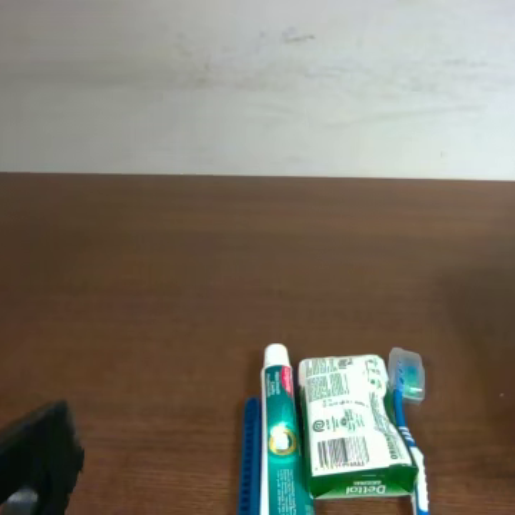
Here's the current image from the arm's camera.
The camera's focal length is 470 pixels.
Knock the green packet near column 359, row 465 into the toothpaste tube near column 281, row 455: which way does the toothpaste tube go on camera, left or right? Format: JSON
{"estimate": "left"}
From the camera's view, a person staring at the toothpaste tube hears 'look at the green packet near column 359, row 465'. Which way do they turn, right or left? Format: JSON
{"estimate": "right"}
